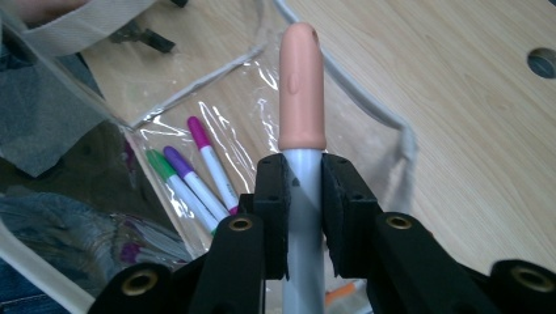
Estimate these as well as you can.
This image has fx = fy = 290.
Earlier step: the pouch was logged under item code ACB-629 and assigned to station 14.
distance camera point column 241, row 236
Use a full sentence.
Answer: The camera is separated from point column 241, row 236 by 7 centimetres.
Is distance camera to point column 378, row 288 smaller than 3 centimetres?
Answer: no
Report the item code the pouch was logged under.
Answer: ACB-629
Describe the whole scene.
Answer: A black gripper holds a white marker with a peach-colored cap above a clear plastic pouch with pale edging. Inside the pouch are several white markers with purple, green and magenta caps. The pouch rests on a light wood-grain table, with blue denim visible at the left.
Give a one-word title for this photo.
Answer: Markers
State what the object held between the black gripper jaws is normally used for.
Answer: Writing or drawing
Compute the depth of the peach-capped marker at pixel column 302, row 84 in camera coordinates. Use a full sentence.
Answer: Along the camera's viewing axis, the peach-capped marker at pixel column 302, row 84 is 12 centimetres out.
